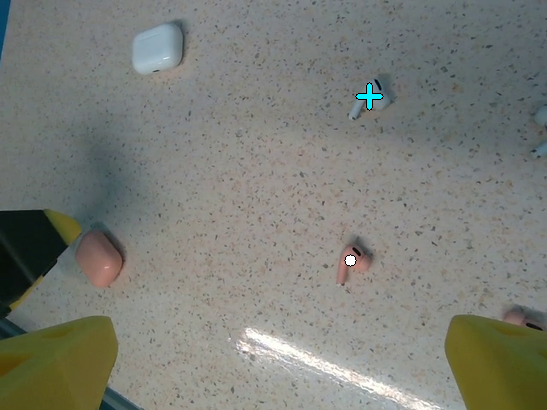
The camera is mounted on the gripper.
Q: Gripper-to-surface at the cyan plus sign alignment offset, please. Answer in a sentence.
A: For the TCP to aim directly at the surface at the cyan plus sign, the required in-plane correction is 6.5 cm to the right and 3.9 cm up.
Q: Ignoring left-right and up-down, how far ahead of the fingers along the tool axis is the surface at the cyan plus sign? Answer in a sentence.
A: To be level with the surface at the cyan plus sign, the gripper must still advance 18.0 cm.
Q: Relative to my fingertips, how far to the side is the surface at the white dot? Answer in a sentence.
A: I need to move sideways to line up with the surface at the white dot, and the move is 5.1 cm to the right.
